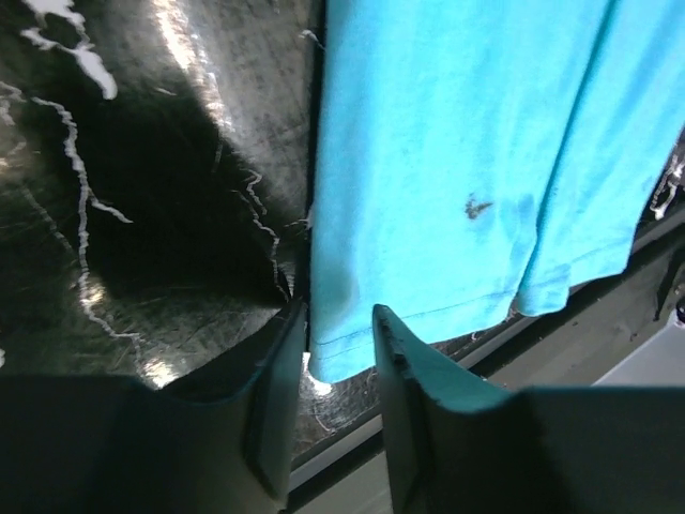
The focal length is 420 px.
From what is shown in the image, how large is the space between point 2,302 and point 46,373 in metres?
0.026

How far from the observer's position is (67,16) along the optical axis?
8.6 cm

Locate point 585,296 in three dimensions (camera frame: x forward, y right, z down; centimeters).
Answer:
(29.2, 17.1, 2.5)

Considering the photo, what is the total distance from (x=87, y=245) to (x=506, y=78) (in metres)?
0.148

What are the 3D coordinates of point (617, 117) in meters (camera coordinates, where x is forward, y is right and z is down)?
(0.197, 0.130, -0.069)

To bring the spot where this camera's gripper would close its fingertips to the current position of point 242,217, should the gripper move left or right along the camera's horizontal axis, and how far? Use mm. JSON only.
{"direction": "left", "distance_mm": 29}

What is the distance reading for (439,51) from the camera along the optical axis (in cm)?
13.1

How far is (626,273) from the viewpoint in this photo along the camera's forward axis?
0.305m

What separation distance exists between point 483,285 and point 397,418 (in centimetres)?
13.3

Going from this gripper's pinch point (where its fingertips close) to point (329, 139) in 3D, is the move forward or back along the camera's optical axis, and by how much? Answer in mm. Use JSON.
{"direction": "back", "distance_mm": 23}

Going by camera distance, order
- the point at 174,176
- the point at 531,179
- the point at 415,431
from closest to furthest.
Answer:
the point at 415,431 < the point at 174,176 < the point at 531,179

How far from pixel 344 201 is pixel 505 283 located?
11.3 cm

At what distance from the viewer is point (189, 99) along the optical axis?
0.343 ft

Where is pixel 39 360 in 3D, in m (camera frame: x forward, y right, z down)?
(0.116, -0.086, 0.028)

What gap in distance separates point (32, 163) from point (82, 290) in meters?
0.036

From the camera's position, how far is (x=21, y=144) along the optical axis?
92 mm

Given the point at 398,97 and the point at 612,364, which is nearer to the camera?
the point at 398,97

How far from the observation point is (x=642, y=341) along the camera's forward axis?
0.385m

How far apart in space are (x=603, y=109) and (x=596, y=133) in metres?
0.011

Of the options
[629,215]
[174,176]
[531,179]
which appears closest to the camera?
[174,176]

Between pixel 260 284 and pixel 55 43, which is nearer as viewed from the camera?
pixel 55 43

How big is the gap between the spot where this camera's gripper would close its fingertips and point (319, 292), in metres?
0.011

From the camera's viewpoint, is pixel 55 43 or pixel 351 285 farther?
pixel 351 285

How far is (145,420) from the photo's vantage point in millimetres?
36

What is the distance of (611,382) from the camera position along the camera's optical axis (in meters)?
0.403

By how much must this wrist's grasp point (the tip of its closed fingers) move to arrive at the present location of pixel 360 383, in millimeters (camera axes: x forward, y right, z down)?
(49, 10, 39)

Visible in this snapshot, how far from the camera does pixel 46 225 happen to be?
0.334 feet
